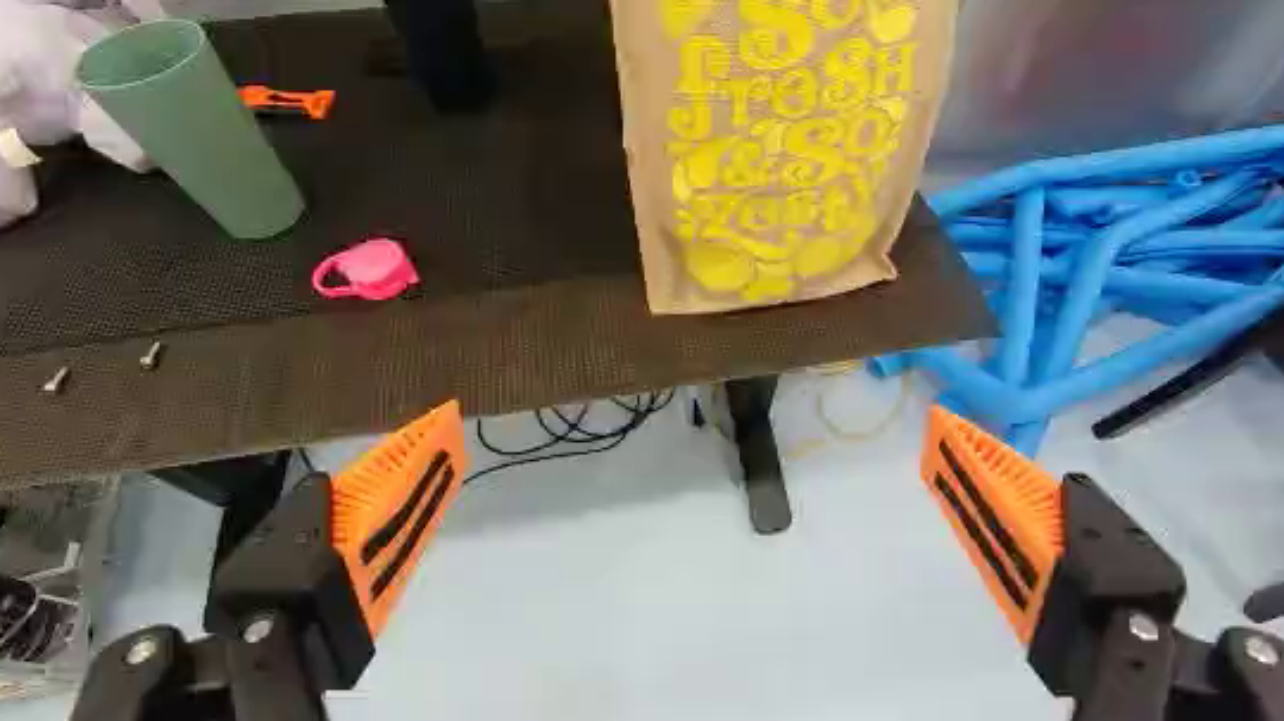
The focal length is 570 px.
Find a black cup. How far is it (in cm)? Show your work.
Location: (443, 48)
Endpoints: (396, 27), (473, 1)
Apparent span = √((473 − 396)² + (27 − 1)²) = 81 px
Actual span ≈ 7.7 cm
Distance = focal length × actual span / apparent span = 570 × 7.7 / 81 = 54.2 cm
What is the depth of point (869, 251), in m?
0.47
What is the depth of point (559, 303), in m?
0.48
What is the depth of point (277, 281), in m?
0.49
